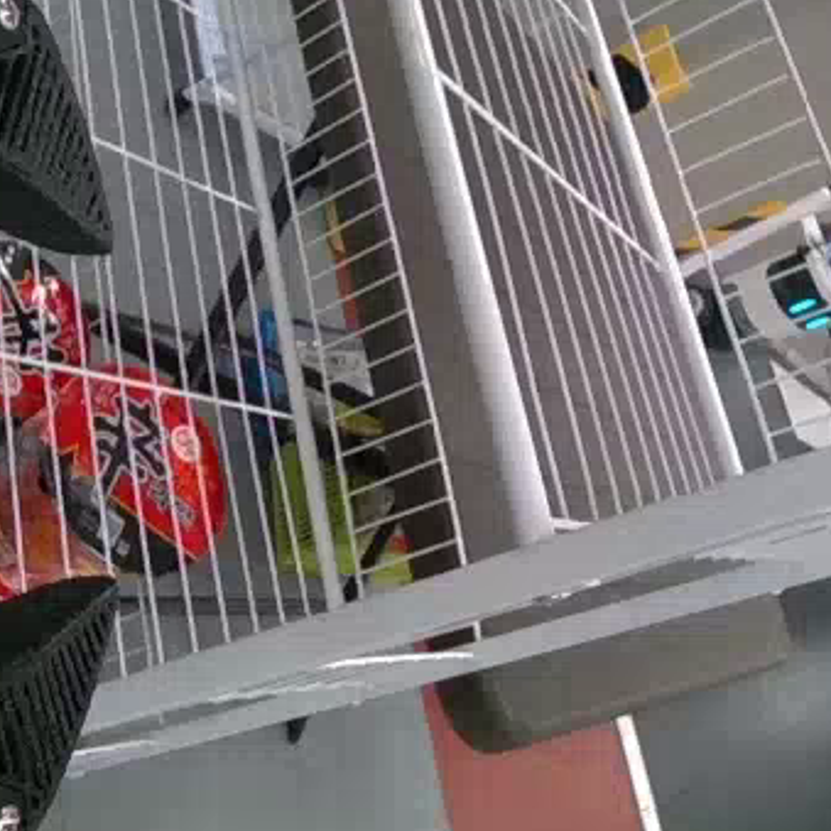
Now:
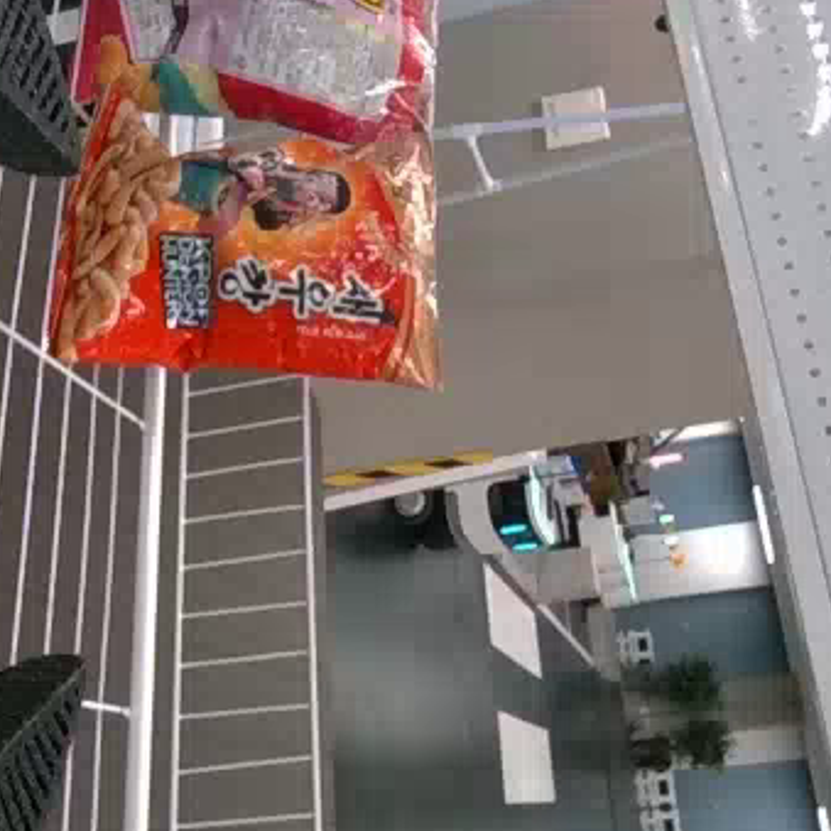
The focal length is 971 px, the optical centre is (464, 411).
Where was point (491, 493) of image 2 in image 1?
[771, 276]
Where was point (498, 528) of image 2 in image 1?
[787, 308]
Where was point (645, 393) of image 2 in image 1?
out of view
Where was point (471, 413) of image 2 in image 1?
[758, 160]
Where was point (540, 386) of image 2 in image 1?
[828, 109]
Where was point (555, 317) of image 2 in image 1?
out of view
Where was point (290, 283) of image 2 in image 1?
out of view
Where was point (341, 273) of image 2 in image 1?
out of view
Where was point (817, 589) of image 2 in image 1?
out of view
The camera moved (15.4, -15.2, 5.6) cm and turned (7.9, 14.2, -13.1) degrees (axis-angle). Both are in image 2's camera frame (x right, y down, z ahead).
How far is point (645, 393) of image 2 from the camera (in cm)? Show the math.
Same point in image 1: out of view, so can't triangulate
Depth ≈ 211.0 cm
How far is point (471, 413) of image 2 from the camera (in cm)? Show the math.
Same point in image 1: (758, 160)
Lens distortion: small
Corrected for the turn = (758, 160) rotated by (-7.9, -14.2, 13.1) degrees = (538, 348)
Parallax in x = 538 - 471 = 67 px
Pixels from centre = 538 - 464 = 74 px
Depth = (focal length × move right - pixels from centre × move ahead) / parallax = (971 × 15.4 - 74 × 5.6) / 67 = (14953.4 - 414.4) / 67 = 14539 / 67 = 217.0 cm
